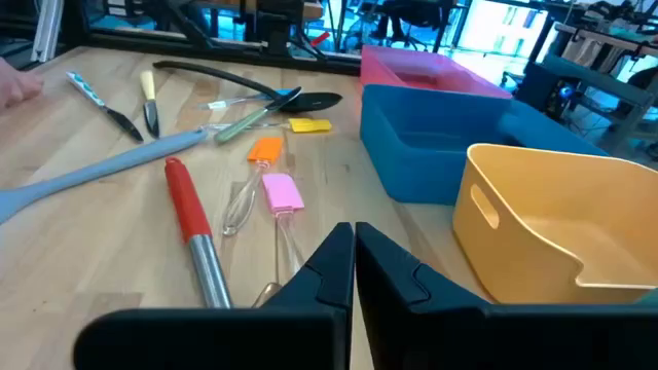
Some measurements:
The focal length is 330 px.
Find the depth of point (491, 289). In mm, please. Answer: 268 mm.
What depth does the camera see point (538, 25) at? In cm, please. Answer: I'd say 411.6 cm.
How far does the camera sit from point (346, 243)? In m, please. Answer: The depth is 0.088 m.
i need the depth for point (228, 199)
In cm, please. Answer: It's 31.6 cm away.
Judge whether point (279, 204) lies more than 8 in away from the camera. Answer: Yes.
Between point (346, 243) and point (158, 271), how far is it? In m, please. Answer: Just about 0.202 m.
